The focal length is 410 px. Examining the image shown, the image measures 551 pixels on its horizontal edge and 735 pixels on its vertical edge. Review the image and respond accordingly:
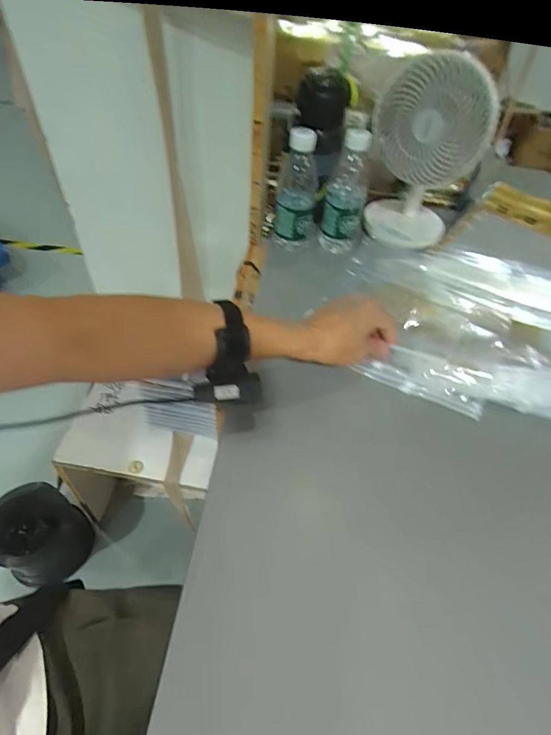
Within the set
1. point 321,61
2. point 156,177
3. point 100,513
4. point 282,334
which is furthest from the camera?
point 100,513

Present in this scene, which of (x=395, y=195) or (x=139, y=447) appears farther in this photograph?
(x=139, y=447)

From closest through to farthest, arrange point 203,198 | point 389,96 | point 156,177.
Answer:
1. point 389,96
2. point 156,177
3. point 203,198

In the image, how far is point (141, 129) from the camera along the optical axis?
0.563 metres

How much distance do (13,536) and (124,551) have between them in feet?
0.782

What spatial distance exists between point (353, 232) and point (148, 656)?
0.613 metres

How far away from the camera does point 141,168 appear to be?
68.5cm

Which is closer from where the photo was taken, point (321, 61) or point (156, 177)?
point (321, 61)

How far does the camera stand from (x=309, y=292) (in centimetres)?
68.2

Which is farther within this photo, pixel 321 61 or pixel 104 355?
pixel 321 61

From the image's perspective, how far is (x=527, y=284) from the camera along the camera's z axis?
589mm

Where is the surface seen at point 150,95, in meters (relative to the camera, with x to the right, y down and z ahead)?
(-0.150, -0.325, 0.485)

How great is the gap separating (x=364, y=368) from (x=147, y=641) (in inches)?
14.88

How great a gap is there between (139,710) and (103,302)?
14.53 inches

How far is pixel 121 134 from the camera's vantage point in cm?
59.8

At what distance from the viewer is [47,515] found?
0.904 meters

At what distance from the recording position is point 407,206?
72.7cm

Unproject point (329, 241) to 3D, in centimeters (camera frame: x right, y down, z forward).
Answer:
(8.7, -20.2, 65.1)

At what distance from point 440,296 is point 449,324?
5.6 cm

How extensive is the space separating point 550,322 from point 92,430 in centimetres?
84.1

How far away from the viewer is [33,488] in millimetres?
923

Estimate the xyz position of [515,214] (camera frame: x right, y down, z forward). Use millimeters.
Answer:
(436, -279, 737)

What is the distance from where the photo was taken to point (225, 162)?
65.6cm
